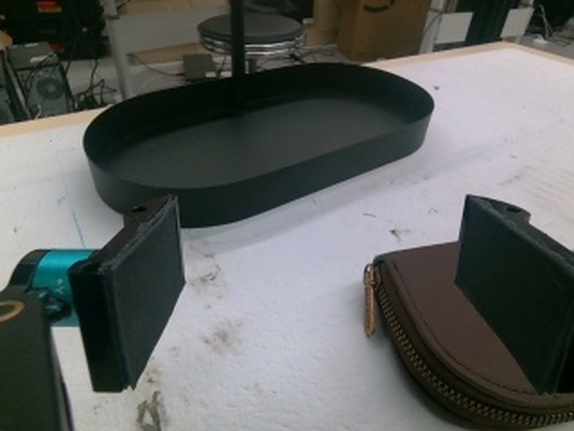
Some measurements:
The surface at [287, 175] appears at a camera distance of 248mm.
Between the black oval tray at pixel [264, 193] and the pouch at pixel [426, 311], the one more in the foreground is the pouch.
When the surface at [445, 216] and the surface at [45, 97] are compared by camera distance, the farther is the surface at [45, 97].
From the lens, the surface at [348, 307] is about 195mm away.
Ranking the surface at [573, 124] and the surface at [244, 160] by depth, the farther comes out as the surface at [573, 124].
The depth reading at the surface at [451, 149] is 340mm.
